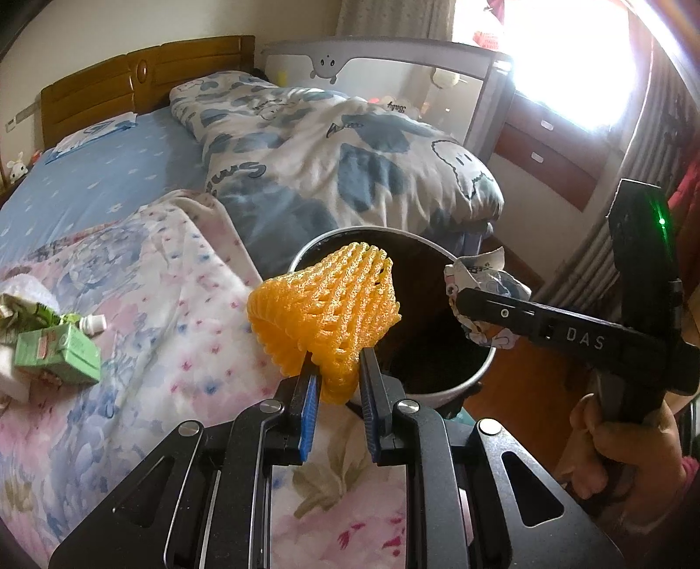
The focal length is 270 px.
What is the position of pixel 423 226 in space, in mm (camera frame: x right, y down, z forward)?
(132, -93, 392)

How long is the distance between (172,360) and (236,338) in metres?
0.057

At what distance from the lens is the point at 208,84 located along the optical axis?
49.87 inches

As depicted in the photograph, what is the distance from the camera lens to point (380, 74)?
0.818m

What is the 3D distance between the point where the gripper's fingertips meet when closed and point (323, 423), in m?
0.064

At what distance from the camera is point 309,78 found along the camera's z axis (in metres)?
1.158

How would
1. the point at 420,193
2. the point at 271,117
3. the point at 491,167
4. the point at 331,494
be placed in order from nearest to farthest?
the point at 331,494
the point at 420,193
the point at 271,117
the point at 491,167

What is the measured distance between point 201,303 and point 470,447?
224 millimetres

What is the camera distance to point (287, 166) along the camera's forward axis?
1.213 ft

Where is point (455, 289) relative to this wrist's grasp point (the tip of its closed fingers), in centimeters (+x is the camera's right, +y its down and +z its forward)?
(8.5, -3.3, 5.1)

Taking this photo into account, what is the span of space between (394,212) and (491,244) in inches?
55.35

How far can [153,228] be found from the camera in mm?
282

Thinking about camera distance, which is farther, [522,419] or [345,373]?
[522,419]

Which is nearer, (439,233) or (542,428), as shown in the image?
(439,233)

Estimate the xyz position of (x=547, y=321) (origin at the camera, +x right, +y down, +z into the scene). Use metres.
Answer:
(0.098, 0.016, 0.097)

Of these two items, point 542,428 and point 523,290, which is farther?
point 542,428

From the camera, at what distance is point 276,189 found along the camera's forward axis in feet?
1.101

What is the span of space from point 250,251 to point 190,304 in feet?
0.352

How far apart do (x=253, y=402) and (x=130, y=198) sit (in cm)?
62.5

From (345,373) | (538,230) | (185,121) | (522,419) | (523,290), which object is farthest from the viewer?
(538,230)

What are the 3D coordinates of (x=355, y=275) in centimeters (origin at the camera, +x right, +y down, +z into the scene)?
(0.9, -0.6, 13.7)

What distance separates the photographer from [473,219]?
18.17 inches

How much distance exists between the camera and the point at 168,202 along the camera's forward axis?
328 millimetres

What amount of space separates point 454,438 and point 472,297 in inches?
4.30

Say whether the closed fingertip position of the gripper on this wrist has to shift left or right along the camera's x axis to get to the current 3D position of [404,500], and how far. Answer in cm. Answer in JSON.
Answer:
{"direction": "right", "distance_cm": 4.3}

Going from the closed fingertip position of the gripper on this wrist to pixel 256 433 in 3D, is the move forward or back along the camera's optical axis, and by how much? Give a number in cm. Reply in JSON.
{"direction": "back", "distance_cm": 6.5}

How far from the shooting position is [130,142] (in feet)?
2.688
